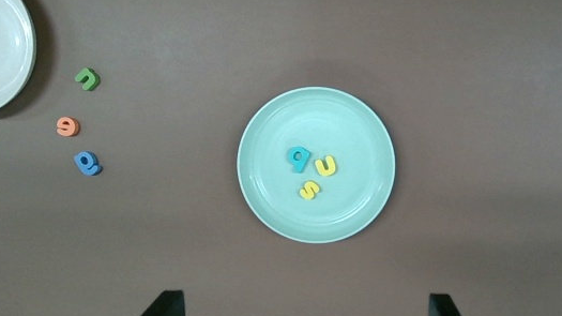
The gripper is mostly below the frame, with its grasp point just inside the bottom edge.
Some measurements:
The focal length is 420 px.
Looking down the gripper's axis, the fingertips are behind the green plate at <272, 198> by 0.378 m.
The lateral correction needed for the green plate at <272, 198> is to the left.
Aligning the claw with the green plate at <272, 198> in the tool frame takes 0.071 m left and 0.046 m down.
